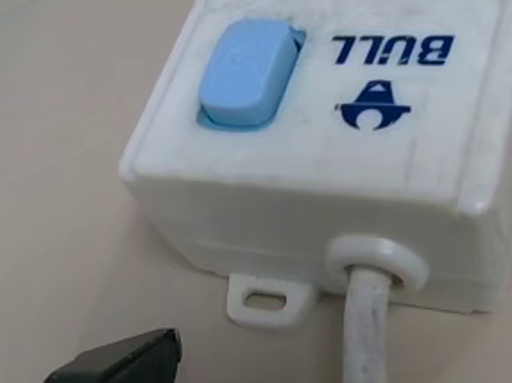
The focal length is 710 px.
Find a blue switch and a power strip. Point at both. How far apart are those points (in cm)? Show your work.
Blue switch: at (255, 58), depth: about 9.6 cm
Power strip: at (337, 120), depth: about 9.2 cm
Difference in the image plane: about 1.5 cm
Depth difference = 9.6 - 9.2 = 0.4 cm
Total distance = sqrt(difference in the image plane^2 + depth difference^2) = sqrt(1.5^2 + 0.4^2) = 1.6 cm
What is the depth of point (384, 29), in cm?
9.8
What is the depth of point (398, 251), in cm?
9.5
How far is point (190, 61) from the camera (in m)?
0.10
